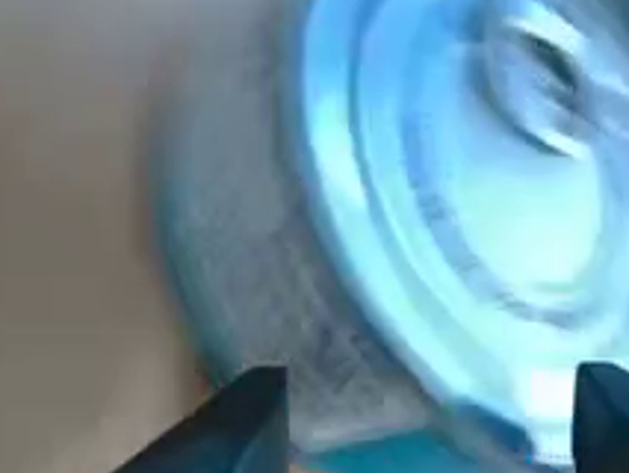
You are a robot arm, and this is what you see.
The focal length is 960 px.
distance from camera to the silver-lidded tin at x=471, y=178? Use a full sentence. The camera is separated from the silver-lidded tin at x=471, y=178 by 123 mm.
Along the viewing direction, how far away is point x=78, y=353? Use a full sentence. Relative to the camera, point x=78, y=353 sits at a depth of 111 mm.
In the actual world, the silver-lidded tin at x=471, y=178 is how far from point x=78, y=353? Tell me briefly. Straight-line distance, the silver-lidded tin at x=471, y=178 to point x=78, y=353: 53 mm.
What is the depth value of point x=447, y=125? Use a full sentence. The distance between the lens and point x=447, y=125 is 124 mm.
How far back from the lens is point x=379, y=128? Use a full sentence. In this image, the depth of point x=379, y=128 is roughly 117 mm.
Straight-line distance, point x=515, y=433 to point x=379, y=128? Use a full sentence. The segment joining point x=515, y=433 and point x=379, y=128 has a length of 40 mm.
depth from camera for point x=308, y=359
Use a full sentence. Seen from the camera, point x=308, y=359 lies at a depth of 111 mm.
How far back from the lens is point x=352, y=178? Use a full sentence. The estimated depth of point x=352, y=178 from the camera is 111 mm.
